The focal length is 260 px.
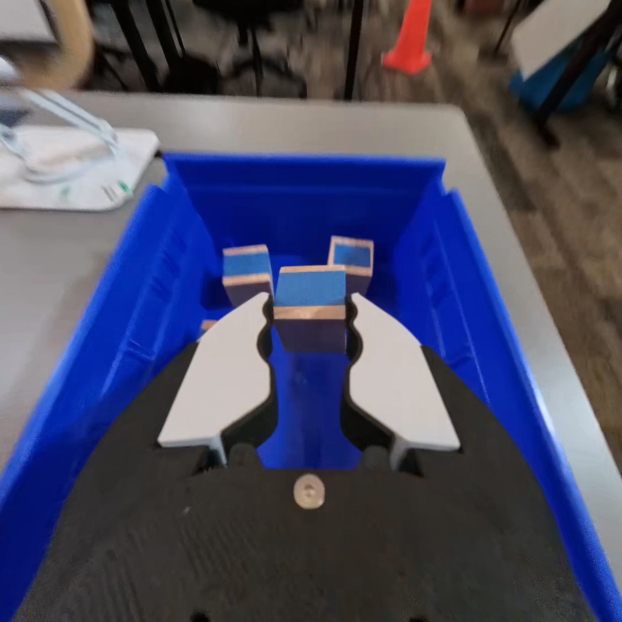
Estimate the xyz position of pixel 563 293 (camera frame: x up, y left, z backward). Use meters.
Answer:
(0.075, -1.057, -1.092)

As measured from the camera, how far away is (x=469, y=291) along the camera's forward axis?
15.6 centimetres

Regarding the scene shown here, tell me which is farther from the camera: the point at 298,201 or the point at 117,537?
the point at 298,201

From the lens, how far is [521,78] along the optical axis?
1.85 m

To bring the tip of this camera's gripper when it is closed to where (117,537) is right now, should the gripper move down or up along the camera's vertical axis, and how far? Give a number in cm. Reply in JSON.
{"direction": "down", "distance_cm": 4.5}

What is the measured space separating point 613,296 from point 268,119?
150.7cm

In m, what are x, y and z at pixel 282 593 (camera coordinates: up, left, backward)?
(-0.042, 0.004, -0.039)

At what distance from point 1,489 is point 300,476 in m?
0.12

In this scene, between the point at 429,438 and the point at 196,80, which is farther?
the point at 196,80

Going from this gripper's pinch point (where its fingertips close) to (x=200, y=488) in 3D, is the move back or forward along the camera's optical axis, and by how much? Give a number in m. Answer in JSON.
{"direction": "back", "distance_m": 0.095}

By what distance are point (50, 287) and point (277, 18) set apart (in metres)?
3.74

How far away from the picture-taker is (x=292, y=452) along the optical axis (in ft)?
0.62

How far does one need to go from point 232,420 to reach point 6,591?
0.12 m

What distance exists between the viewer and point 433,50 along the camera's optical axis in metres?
2.32

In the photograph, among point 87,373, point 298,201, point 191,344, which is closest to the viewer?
point 191,344

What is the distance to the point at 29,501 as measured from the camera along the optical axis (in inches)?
4.05

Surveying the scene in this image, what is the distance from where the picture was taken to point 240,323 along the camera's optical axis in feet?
0.34

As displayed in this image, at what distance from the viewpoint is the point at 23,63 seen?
0.20 meters

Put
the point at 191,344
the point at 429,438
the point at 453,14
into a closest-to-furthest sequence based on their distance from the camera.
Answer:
the point at 429,438 < the point at 191,344 < the point at 453,14

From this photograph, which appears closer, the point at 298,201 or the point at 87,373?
the point at 87,373

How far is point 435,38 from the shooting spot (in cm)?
245.6

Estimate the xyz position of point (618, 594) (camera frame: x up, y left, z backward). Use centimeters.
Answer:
(-9.2, -10.0, -8.5)

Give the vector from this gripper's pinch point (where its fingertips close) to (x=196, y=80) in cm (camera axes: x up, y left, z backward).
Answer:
(145.4, 72.4, -150.5)

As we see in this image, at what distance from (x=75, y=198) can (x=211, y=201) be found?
22.2 centimetres

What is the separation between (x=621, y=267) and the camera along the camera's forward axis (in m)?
1.16

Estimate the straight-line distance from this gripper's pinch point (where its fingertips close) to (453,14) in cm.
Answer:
437.0

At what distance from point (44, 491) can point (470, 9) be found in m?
4.43
